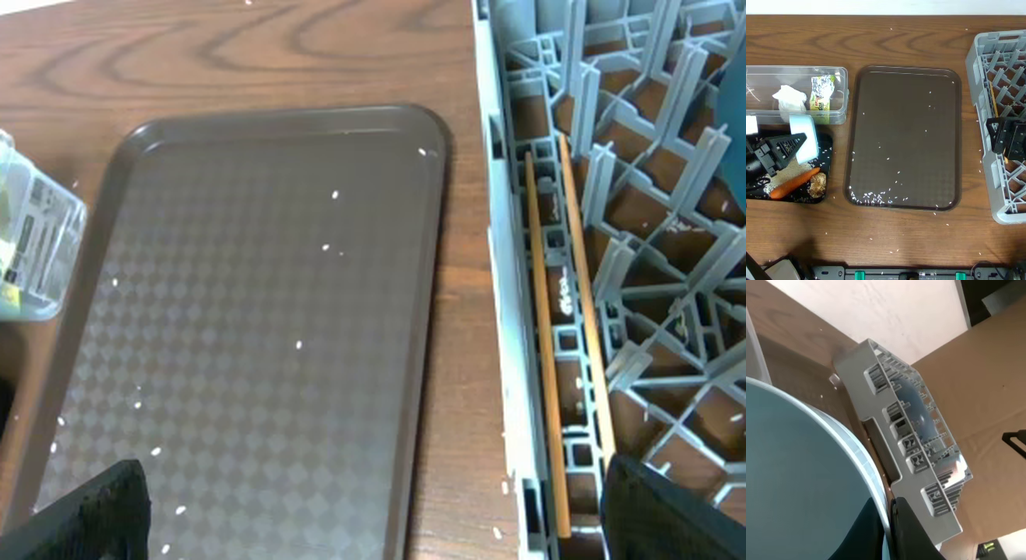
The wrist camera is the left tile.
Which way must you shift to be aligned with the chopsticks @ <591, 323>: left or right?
Right
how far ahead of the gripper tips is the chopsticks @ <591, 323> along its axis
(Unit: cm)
Roughly 21.9 centimeters
